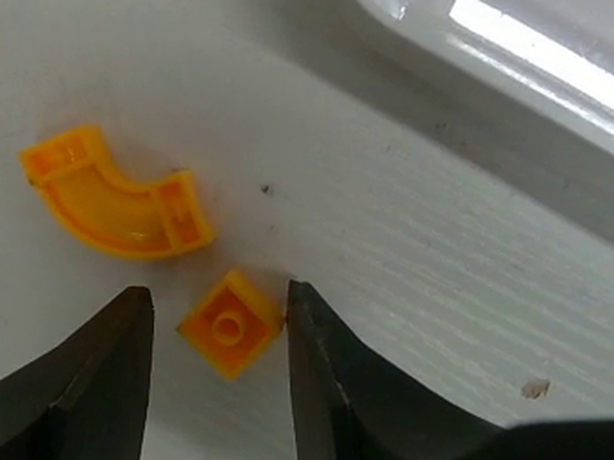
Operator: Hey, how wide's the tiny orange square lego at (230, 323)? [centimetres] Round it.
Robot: My estimate is 2 cm.
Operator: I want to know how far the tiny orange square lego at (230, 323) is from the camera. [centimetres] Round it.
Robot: Its depth is about 14 cm.
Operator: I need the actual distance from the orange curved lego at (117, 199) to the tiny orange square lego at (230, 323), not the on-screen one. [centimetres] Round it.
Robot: Roughly 4 cm in a straight line.
